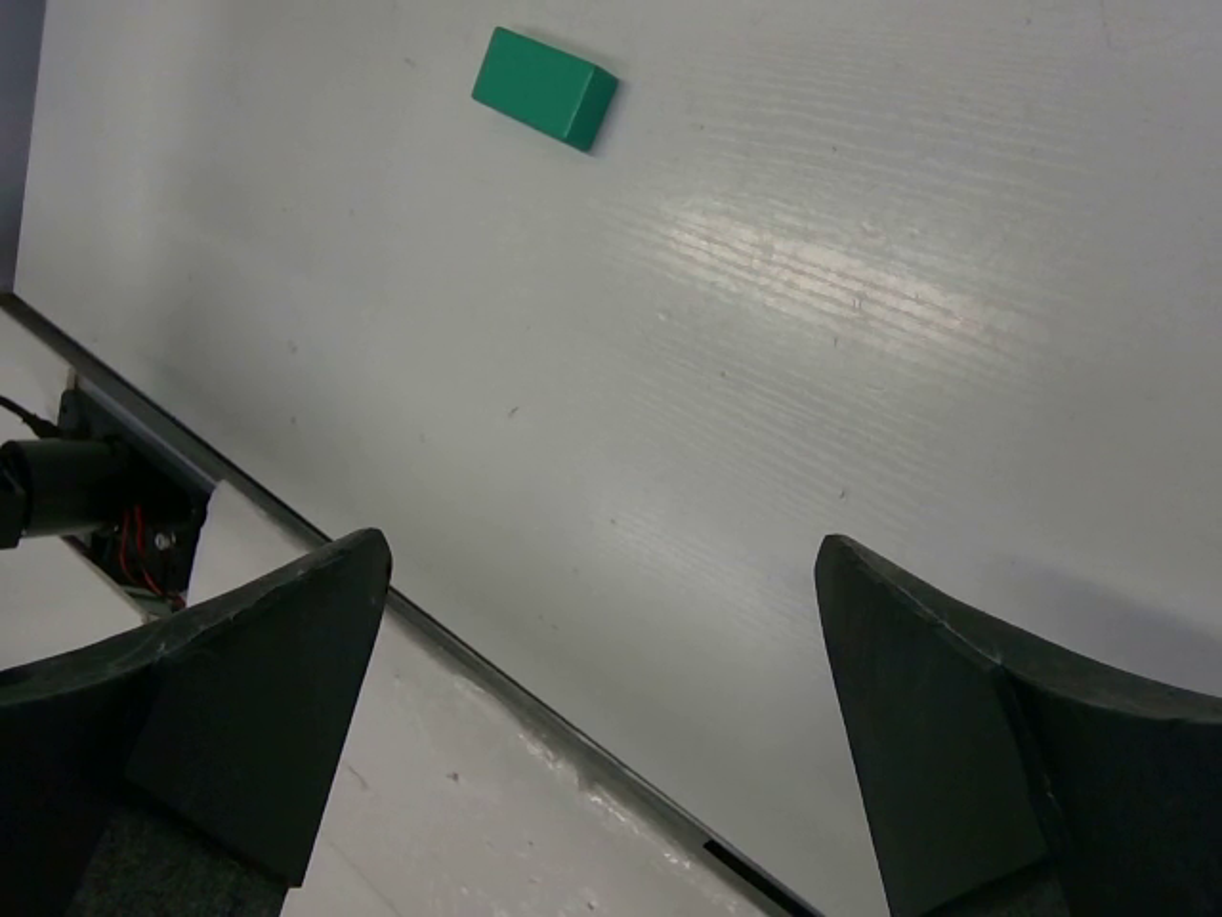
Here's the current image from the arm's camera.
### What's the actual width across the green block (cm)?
Around 2.9 centimeters, I'd say.

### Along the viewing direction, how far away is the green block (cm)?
29.1 centimeters.

